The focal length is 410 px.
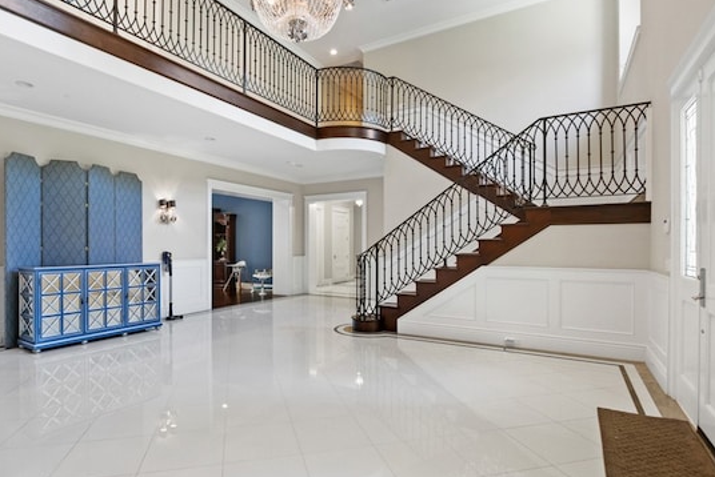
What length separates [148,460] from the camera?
2.26 meters

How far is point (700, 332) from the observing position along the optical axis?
2789mm

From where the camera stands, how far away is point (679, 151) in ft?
11.1

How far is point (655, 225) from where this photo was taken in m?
4.20

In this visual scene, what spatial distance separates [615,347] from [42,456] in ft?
17.0

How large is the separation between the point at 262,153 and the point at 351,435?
18.5 ft

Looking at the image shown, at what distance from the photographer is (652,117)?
4244 millimetres

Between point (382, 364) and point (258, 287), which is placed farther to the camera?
point (258, 287)

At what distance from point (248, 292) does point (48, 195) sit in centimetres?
618

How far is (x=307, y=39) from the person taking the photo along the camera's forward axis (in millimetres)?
4569

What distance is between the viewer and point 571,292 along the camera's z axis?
475 cm

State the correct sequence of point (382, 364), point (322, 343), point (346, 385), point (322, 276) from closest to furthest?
1. point (346, 385)
2. point (382, 364)
3. point (322, 343)
4. point (322, 276)

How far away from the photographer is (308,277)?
1026 centimetres

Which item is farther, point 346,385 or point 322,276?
point 322,276

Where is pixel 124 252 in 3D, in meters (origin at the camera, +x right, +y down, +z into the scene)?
(-3.52, 0.21, 6.02)

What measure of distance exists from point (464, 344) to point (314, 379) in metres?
2.21

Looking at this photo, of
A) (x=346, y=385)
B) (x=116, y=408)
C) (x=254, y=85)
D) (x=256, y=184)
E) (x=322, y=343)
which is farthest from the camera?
(x=256, y=184)

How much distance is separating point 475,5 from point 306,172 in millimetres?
4532

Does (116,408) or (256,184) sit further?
(256,184)

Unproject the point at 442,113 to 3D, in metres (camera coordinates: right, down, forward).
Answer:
(1.64, -2.43, 8.21)

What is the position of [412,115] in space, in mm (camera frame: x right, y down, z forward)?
(1098, -2479, 8449)

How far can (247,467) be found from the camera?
7.27 feet

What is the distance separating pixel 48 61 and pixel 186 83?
1.35 m
